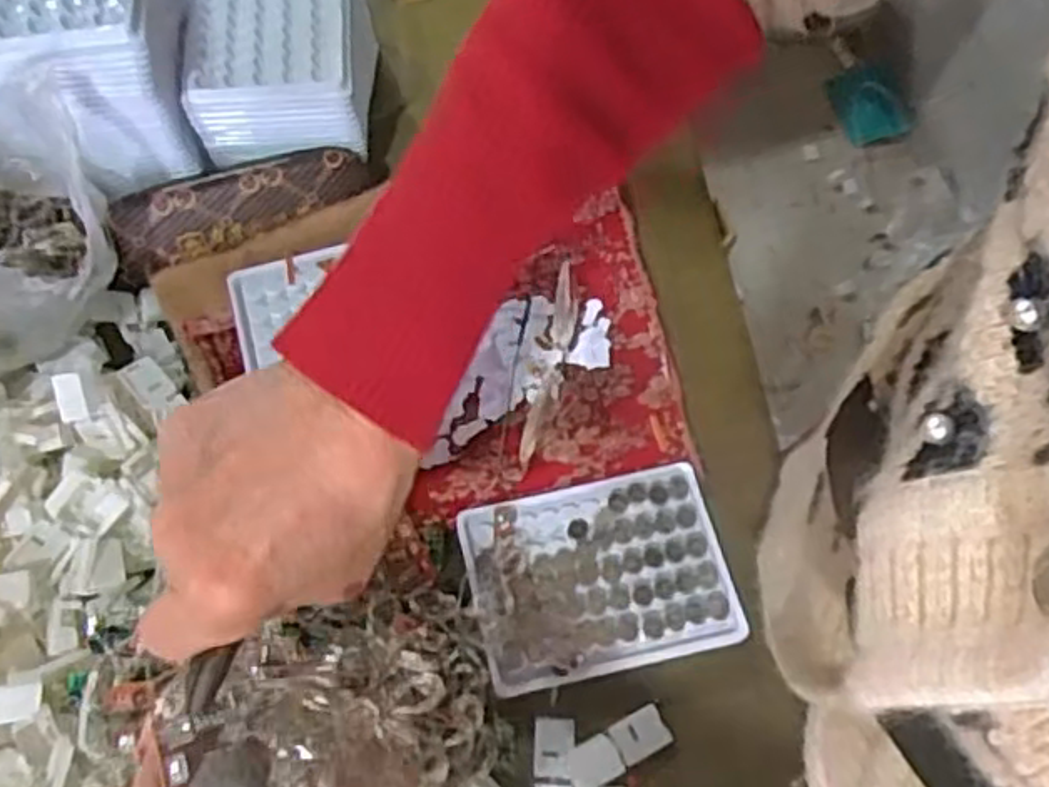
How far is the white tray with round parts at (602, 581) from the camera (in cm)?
48.4
